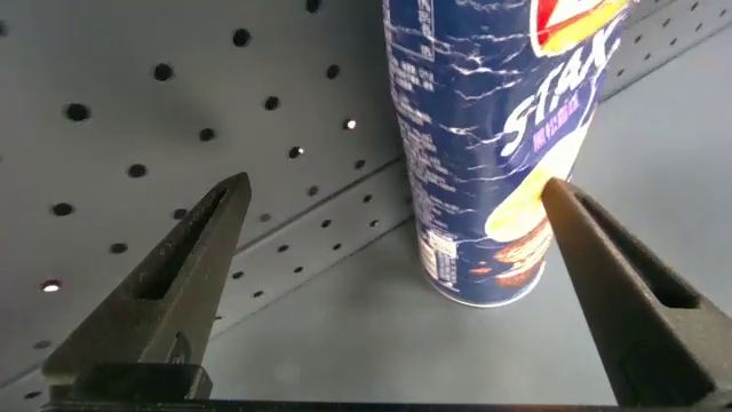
1. Estimate the real-world distance between the surface at (639,33) and the surface at (677,175). Tell me briefly.
9.3 cm
2. What is the distance between the camera and the surface at (138,42)? Tell me briefly.
Close to 10.0 cm.
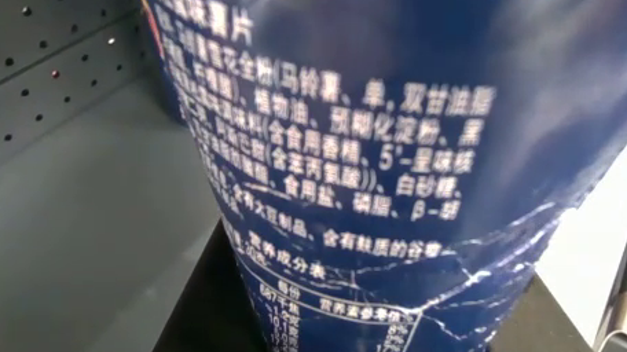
3. Estimate the real-world distance between the surface at (19,182) and the surface at (84,245). Tell me briefly.
7.6 cm
4. What is the distance between the camera and the surface at (563,270)? Tell me briefly.
Close to 52.3 cm.
